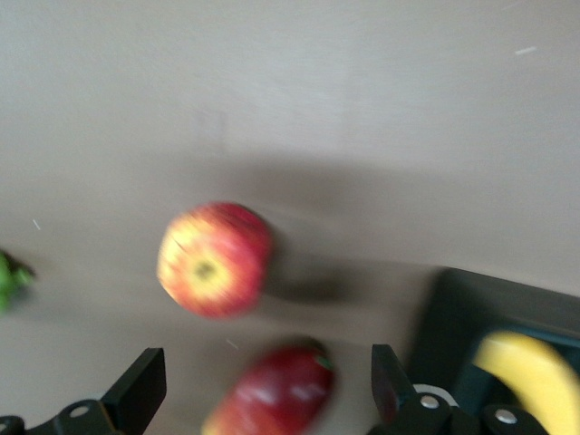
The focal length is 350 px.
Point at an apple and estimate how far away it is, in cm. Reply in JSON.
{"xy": [216, 245], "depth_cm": 21.0}
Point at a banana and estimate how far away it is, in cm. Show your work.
Pixel: (542, 381)
Edges: (519, 399), (560, 355)
Size in pixels = sqrt((560 - 519)^2 + (399 - 355)^2) = 60 px
Physical size ≈ 4.3 cm
Depth = focal length * physical size / size in pixels = 350 * 4.3 / 60 = 25.1 cm
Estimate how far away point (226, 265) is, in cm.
21.2
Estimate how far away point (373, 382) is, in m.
0.146
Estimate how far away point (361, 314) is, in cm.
28.0
